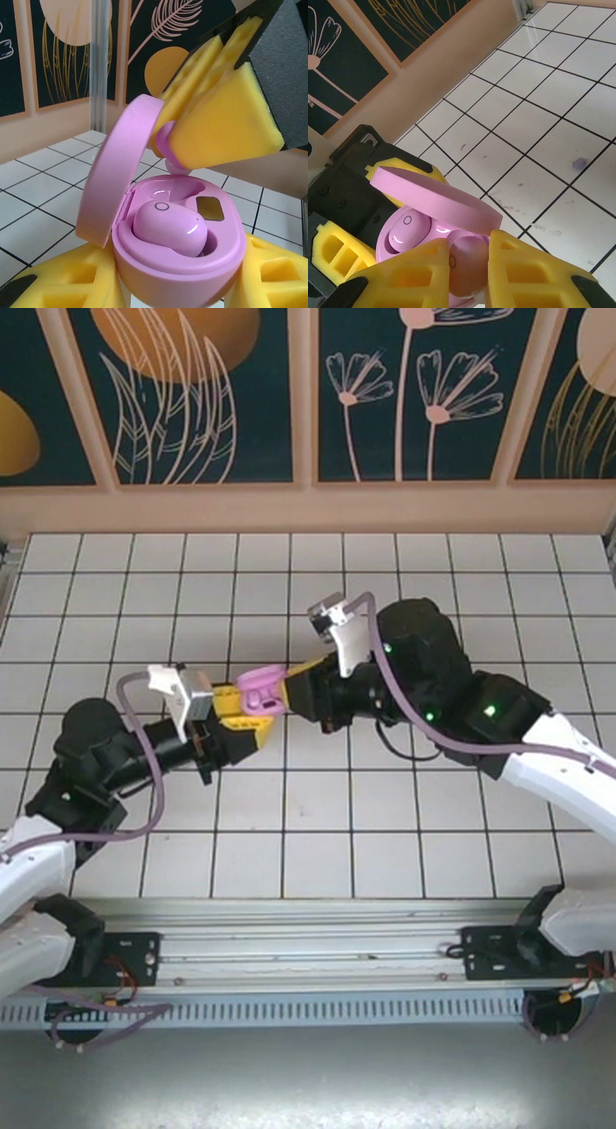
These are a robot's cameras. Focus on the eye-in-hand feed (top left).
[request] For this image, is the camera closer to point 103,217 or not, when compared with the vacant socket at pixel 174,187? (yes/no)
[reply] Yes
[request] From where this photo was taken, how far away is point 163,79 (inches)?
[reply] Roughly 31.0 inches
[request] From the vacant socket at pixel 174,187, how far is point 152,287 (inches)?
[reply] Roughly 1.7 inches
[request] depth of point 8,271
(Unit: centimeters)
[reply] Roughly 38.3 centimeters
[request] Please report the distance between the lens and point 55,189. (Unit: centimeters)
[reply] Roughly 57.4 centimeters
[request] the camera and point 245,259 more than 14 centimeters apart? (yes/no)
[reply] No
